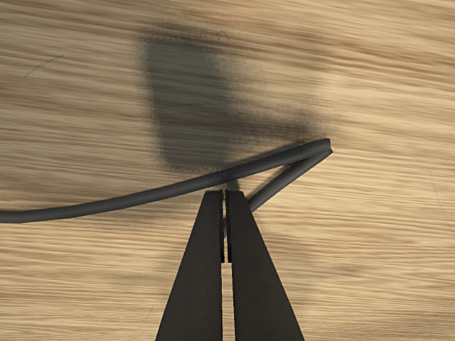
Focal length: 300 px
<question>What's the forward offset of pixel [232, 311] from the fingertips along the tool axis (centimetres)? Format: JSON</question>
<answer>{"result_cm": 0.5}</answer>
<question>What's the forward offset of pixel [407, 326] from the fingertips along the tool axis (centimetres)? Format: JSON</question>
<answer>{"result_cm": 0.6}</answer>
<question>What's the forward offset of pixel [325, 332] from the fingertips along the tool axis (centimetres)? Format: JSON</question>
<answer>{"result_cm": 0.6}</answer>
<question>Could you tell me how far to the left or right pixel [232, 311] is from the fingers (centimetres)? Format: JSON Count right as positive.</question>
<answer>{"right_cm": 0.5}</answer>
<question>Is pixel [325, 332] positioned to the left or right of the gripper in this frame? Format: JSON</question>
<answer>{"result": "right"}</answer>
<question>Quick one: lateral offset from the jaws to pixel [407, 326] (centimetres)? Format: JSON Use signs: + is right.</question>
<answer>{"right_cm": 12.9}</answer>
